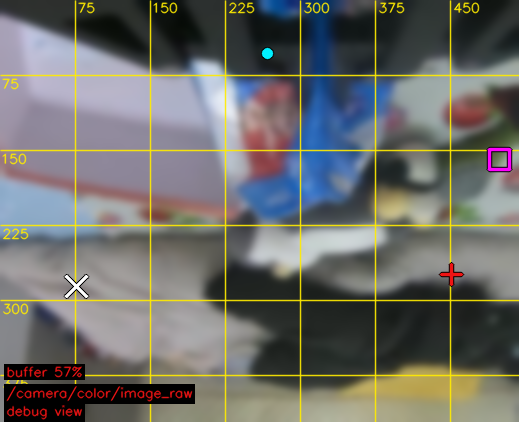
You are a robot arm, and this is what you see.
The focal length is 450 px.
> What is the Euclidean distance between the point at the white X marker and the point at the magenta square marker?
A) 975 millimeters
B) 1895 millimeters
A)
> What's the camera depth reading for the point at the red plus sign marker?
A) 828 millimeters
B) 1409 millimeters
A)
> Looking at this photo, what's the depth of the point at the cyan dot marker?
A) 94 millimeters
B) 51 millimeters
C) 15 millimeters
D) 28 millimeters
A)
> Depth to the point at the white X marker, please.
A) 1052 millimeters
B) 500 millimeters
A)
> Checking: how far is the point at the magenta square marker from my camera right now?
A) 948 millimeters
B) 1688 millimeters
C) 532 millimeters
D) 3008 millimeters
C)
